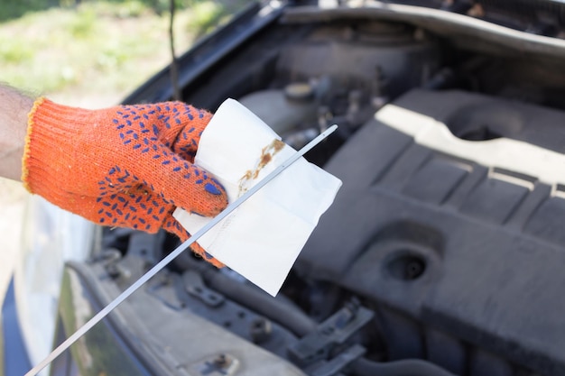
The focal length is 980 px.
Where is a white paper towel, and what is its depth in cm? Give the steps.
Pixel: (269, 207)
Edges: (233, 99), (278, 290)
Size in pixels = √((278 − 233)² + (290 − 99)²) = 196 px
True size ≈ 17.3 cm
Depth = focal length × true size / size in pixels = 980 × 17.3 / 196 = 86.5 cm
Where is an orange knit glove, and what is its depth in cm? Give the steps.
Pixel: (121, 165)
Edges: (27, 143), (224, 190)
Size in pixels = √((224 − 27)² + (190 − 143)²) = 203 px
True size ≈ 18.8 cm
Depth = focal length × true size / size in pixels = 980 × 18.8 / 203 = 90.8 cm
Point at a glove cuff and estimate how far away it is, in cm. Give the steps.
Pixel: (49, 146)
Edges: (41, 195), (56, 104)
Size in pixels = √((56 − 41)² + (195 − 104)²) = 92 px
True size ≈ 8.7 cm
Depth = focal length × true size / size in pixels = 980 × 8.7 / 92 = 92.7 cm
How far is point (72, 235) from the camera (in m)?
1.197
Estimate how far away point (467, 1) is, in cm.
131.3
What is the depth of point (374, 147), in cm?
114.5
